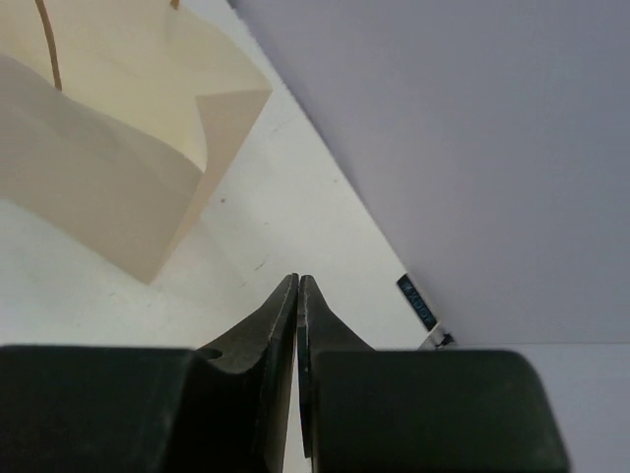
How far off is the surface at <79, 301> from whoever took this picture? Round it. I'd estimate 46 centimetres.
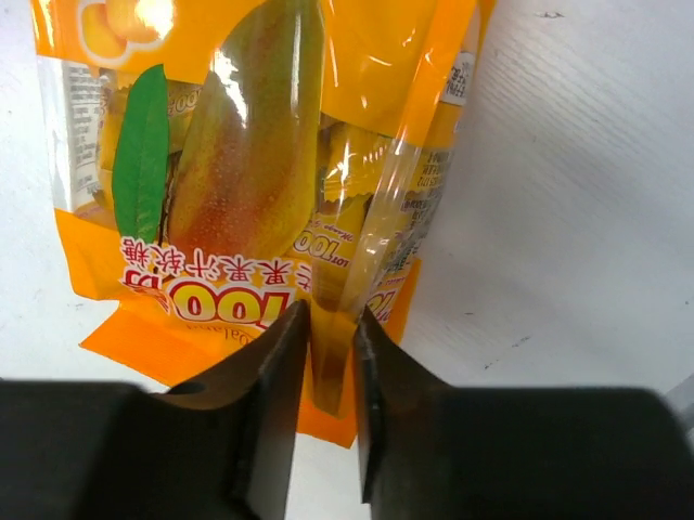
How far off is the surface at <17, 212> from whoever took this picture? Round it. I'd estimate 25 centimetres.
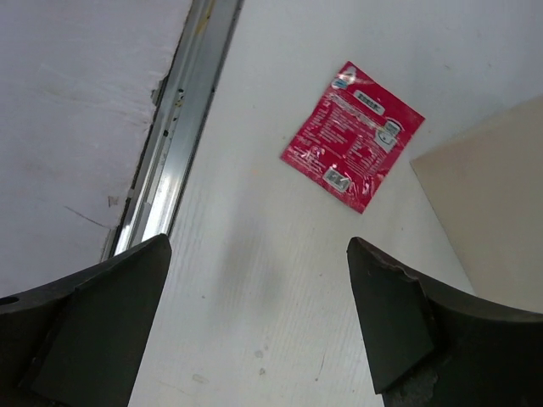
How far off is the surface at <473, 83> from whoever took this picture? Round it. I'd estimate 32 centimetres.
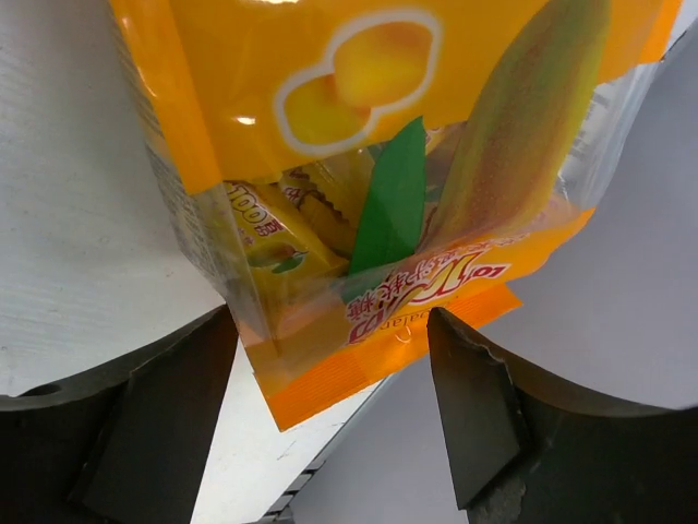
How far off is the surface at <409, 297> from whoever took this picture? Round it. I'd estimate 14 centimetres.
